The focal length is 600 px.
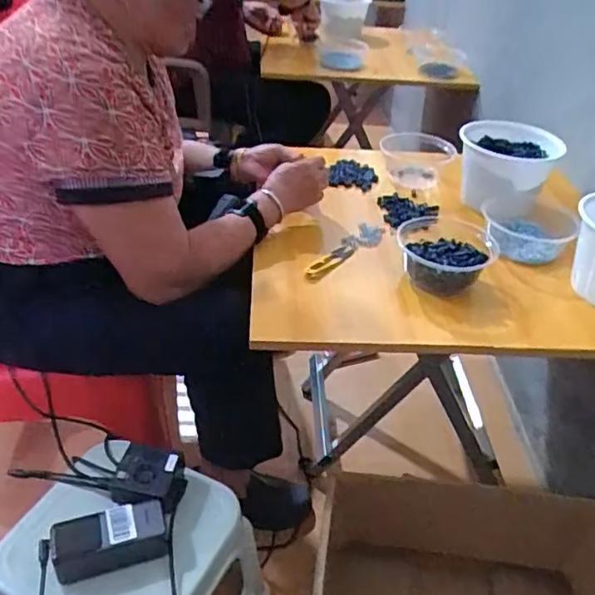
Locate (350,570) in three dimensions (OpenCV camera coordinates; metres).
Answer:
(0.091, 0.469, 1.035)

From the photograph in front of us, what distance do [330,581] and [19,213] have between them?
2.552 ft

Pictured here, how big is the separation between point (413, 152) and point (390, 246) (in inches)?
12.42

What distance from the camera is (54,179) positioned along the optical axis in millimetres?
797

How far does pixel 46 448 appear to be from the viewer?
1.120 metres

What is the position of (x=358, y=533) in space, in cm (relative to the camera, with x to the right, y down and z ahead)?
(10.4, 40.3, 102.6)

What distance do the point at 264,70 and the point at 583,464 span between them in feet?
4.640

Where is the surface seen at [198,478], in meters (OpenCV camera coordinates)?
(-0.141, 0.257, 0.856)

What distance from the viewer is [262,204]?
3.173 ft

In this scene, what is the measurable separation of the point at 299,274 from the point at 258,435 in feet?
0.899

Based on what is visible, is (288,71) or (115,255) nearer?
(115,255)

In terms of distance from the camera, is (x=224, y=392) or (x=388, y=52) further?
(x=388, y=52)

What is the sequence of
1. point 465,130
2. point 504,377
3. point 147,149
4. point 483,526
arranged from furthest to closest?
point 504,377, point 465,130, point 483,526, point 147,149

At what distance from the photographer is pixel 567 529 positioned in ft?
3.001

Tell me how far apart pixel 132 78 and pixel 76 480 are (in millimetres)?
566

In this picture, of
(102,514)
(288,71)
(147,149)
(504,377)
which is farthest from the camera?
(288,71)

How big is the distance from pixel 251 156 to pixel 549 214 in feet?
1.876

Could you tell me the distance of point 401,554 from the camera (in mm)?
1011

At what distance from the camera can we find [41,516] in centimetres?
79.9

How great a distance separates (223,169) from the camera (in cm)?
115.7

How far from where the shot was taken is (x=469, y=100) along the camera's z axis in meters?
2.622

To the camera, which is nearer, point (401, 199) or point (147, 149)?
point (147, 149)

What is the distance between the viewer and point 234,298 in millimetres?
891
